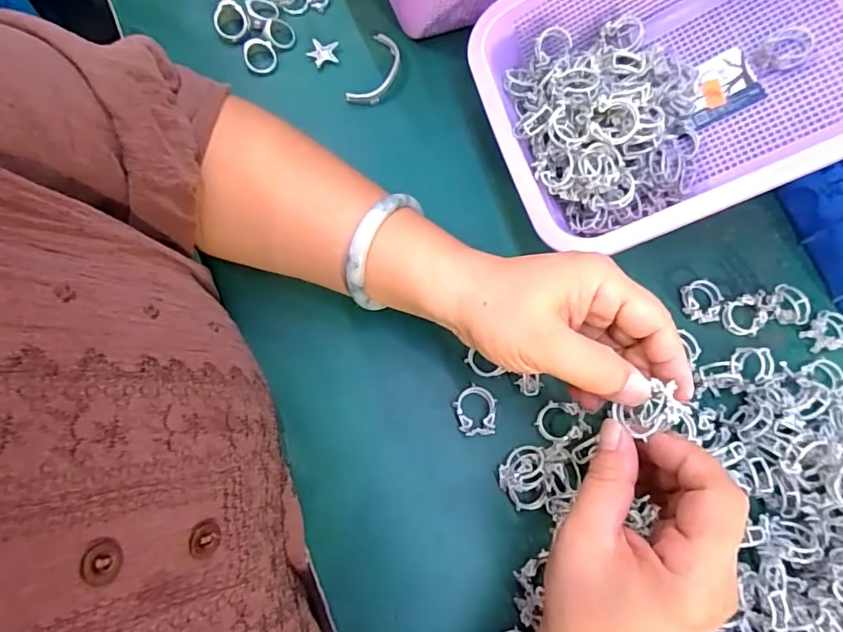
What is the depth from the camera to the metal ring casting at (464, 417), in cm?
31.1
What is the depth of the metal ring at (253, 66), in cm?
37.8
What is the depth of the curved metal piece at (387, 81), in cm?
38.3
